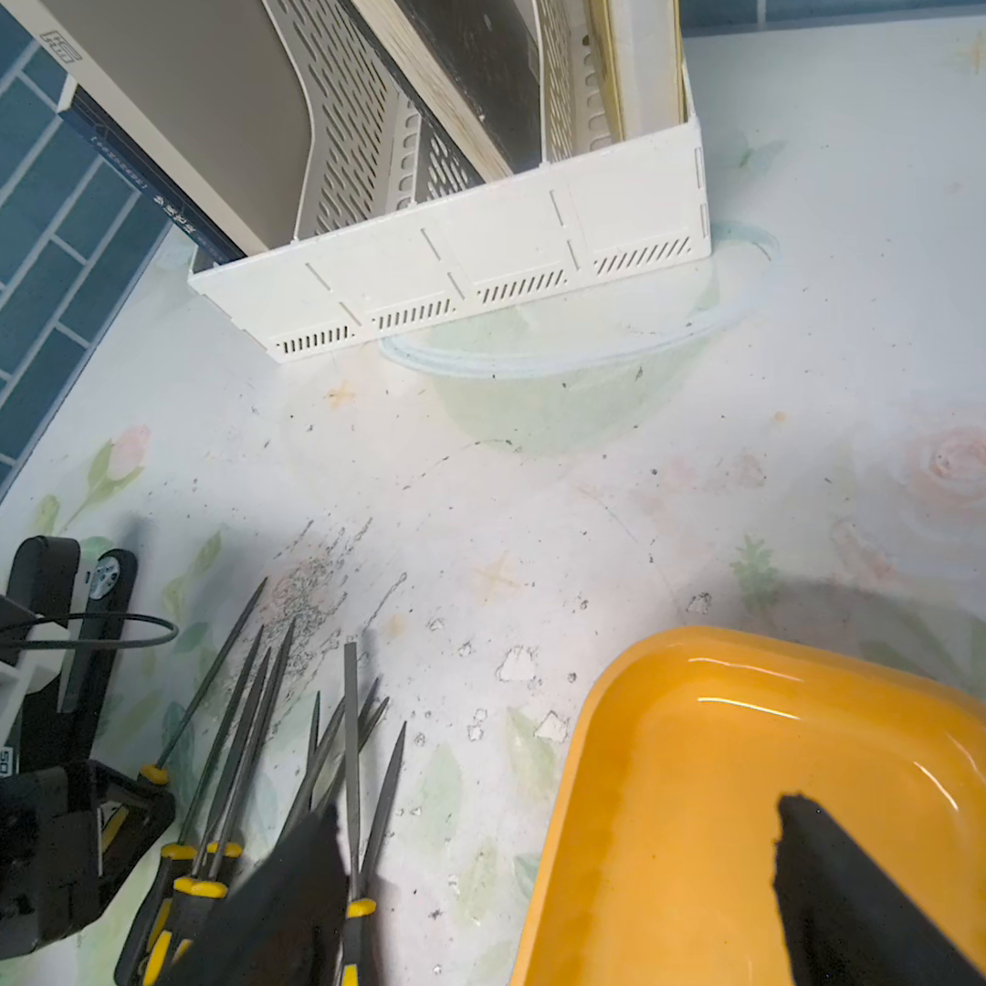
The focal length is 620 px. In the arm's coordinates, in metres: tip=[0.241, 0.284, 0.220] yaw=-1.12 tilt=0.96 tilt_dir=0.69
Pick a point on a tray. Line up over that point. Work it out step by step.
Tray: at (750, 734)
Going straight down, the gripper lands at: (695, 814)
Error right in the picture ≈ 0.027 m
Error up in the picture ≈ 0.031 m
Picture right, in the arm's axes = (cos(yaw), sin(yaw)) = (cos(-1.12), sin(-1.12)) = (0.436, -0.900)
Picture up, in the arm's axes = (-sin(yaw), cos(yaw)) = (0.900, 0.436)
Move = error right × picture right + error up × picture up = 0.027 × (0.436, -0.900) + 0.031 × (0.900, 0.436) = (0.040, -0.011) m
Goal = tip + move = (0.241, 0.284) + (0.040, -0.011) = (0.281, 0.273) m
Length of the move = √(0.040² + (-0.011)²) = 0.041 m
Lined up before moving (within 0.02 m)? 0.041 ≥ 0.02, so no
